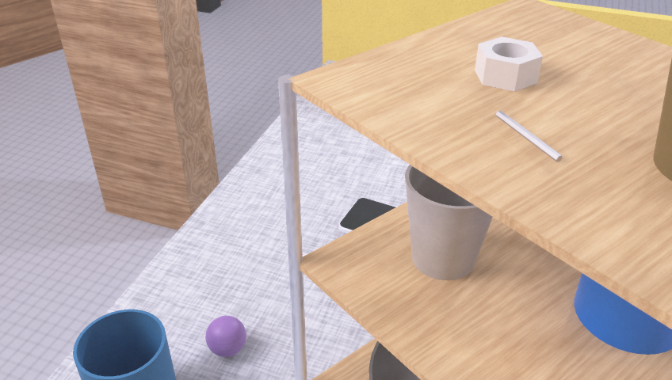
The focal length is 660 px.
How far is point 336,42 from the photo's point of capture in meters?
1.254

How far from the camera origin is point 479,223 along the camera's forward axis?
0.499m

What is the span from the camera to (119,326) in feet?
2.074

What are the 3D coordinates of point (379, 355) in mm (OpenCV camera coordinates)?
(44, 165, 654)

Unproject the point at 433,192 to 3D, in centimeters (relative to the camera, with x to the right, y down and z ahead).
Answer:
(8.3, 0.2, 55.6)

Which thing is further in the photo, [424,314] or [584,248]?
[424,314]

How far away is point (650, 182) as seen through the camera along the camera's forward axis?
0.360 meters

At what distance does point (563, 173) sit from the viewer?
366mm

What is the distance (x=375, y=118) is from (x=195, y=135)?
151.1 centimetres

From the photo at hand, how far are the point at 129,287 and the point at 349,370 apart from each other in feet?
0.944

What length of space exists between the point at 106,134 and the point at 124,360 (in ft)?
4.350

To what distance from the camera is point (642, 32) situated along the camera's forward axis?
3.441 ft

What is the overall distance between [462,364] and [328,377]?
0.759 feet

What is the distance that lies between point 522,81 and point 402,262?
19.1cm

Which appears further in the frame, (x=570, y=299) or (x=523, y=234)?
(x=570, y=299)

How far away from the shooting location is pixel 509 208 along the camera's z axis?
1.118ft

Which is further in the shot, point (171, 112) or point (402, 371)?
point (171, 112)

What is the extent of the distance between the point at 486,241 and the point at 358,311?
14.2 centimetres

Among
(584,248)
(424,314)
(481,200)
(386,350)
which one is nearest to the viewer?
(584,248)

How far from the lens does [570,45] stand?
1.651ft

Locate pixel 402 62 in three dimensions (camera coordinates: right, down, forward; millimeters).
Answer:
(49, -93, 478)

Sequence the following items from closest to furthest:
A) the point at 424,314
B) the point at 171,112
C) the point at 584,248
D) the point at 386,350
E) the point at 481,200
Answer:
the point at 584,248
the point at 481,200
the point at 424,314
the point at 386,350
the point at 171,112

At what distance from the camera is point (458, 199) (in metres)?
0.558
